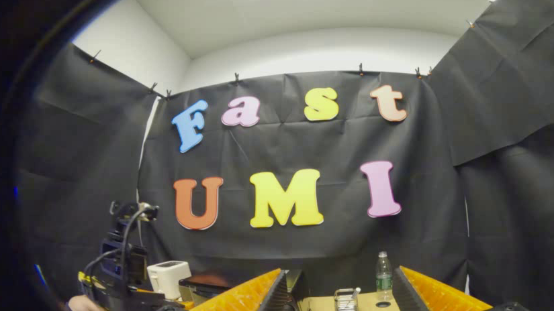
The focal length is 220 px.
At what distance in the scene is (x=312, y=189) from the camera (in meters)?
1.015

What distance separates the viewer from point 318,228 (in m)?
0.919

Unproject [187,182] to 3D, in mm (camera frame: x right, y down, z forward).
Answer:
(-519, 149, 1141)

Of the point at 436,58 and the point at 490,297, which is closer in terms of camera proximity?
the point at 490,297

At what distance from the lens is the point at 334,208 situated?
0.946 meters

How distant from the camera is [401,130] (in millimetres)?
1043

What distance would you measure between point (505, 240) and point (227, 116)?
5.266ft

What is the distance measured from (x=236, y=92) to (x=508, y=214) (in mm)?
1646

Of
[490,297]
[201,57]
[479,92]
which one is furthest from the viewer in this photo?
[201,57]

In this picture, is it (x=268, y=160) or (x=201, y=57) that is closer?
(x=268, y=160)

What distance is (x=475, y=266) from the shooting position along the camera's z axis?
0.540 meters

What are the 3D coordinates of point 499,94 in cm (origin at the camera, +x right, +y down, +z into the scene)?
(88.1, -37.1, 50.5)

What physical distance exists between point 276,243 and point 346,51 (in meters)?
1.944

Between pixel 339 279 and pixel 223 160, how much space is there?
2.969 feet

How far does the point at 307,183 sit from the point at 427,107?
920 millimetres

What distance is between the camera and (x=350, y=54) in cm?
175.5

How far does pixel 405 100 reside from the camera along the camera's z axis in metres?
1.137

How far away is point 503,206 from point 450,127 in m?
0.615

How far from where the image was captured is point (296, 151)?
3.684 feet

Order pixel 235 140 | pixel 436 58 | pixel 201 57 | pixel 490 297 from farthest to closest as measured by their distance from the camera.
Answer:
1. pixel 201 57
2. pixel 436 58
3. pixel 235 140
4. pixel 490 297

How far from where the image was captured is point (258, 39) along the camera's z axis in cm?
221.9

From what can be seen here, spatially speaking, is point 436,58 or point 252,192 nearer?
point 252,192

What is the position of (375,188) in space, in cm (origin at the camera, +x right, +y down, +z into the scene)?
(46.0, 17.3, 92.9)
